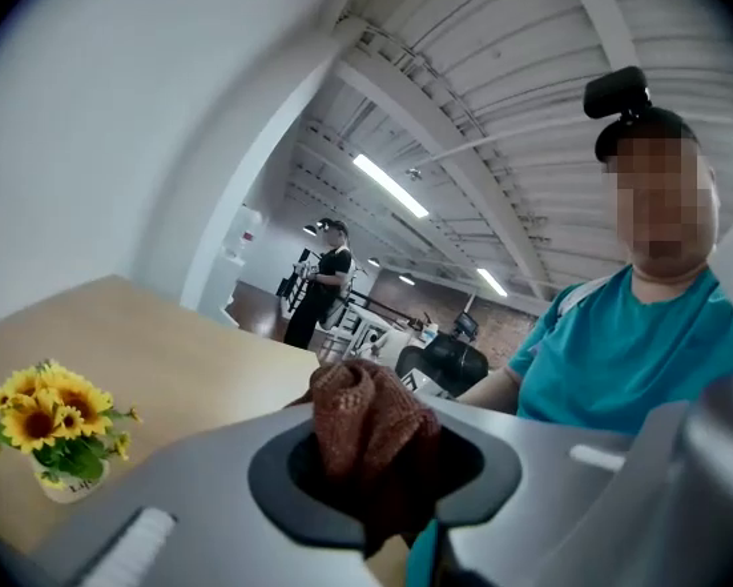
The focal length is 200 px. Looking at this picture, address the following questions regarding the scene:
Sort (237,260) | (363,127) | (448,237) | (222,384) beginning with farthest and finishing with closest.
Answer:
(448,237), (363,127), (237,260), (222,384)

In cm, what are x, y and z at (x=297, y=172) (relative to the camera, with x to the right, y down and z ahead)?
(-158.1, -277.2, 409.3)

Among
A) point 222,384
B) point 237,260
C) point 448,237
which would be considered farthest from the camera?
point 448,237

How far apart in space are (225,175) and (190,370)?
0.948 m

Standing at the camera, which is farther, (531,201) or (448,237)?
(448,237)

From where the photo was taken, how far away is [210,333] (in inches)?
25.44

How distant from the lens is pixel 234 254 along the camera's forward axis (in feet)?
5.165

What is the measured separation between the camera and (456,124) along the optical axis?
1.504 m

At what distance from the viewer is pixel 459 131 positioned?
1559 mm

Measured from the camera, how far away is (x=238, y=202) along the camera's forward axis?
1.225m

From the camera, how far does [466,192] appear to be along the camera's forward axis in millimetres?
1980

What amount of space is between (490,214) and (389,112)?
158.1cm

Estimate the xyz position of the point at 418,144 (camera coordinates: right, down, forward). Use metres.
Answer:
(0.610, -1.790, 2.057)

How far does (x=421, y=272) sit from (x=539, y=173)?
370.1cm

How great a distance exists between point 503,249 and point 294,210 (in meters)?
4.568

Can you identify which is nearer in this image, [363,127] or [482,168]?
[482,168]

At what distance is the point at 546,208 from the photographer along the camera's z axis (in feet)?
5.826

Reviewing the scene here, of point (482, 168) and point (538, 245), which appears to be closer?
point (482, 168)

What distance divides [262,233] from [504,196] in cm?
471.0

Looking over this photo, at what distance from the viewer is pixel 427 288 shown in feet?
16.104

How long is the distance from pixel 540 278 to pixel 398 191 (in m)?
3.010

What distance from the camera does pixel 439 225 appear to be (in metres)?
3.886

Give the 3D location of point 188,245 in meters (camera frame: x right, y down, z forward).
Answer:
(-0.930, -0.256, 0.842)
